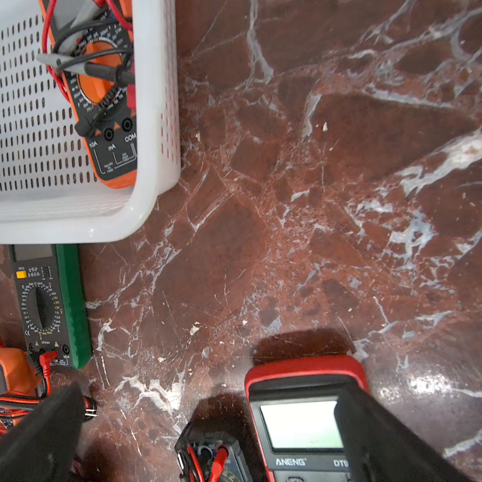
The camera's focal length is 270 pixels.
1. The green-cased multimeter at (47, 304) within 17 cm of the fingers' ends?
No
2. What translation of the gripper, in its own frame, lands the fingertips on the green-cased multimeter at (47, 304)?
17.5 cm left, 10.1 cm down and 17.3 cm forward
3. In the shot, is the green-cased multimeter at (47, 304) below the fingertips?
No
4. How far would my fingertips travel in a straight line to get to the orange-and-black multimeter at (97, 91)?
21.8 cm
